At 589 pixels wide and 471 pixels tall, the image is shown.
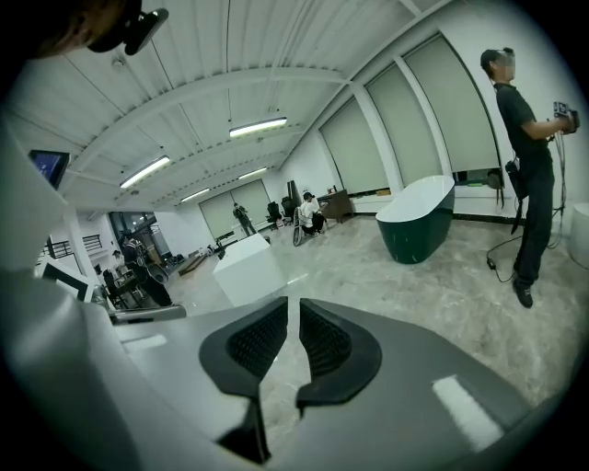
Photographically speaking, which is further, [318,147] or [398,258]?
[318,147]

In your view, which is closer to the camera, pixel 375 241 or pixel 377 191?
pixel 375 241

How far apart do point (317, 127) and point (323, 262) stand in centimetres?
344.7

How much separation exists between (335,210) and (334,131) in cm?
197.1

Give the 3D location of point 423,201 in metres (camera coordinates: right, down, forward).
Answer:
(1.684, -0.368, 1.420)

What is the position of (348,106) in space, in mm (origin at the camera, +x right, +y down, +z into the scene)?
(1105, -2587, 2223)

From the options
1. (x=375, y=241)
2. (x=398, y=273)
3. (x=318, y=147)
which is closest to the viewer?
(x=398, y=273)

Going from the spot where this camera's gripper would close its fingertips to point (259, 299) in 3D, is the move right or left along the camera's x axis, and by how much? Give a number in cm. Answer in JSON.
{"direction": "left", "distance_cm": 44.3}

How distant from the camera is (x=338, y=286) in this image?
4.379 ft

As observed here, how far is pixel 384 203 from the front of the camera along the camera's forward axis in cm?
250.9

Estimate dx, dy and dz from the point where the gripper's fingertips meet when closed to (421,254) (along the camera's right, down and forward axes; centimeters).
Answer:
(121.7, 18.1, 94.1)

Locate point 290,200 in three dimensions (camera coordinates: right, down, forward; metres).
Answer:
(-0.208, -1.241, 5.668)

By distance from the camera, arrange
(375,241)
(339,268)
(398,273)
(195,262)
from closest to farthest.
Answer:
(398,273) → (339,268) → (375,241) → (195,262)

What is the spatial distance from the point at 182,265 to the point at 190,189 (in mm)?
3045

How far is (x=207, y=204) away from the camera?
5242 millimetres

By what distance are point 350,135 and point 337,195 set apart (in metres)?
1.406

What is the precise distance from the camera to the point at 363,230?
2398 millimetres

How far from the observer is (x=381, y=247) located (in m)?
1.647

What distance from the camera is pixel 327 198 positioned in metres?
3.333

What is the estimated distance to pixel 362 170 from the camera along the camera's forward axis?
9.327 ft

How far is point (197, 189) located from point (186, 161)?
2019mm

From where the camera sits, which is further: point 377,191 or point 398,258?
point 377,191

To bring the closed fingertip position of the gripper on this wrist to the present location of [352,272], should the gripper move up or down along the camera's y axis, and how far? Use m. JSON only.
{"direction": "down", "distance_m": 0.425}

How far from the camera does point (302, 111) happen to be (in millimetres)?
2678

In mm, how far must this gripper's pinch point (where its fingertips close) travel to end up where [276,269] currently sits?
1601

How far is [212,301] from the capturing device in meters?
1.856

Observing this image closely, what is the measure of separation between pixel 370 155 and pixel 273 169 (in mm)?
4282
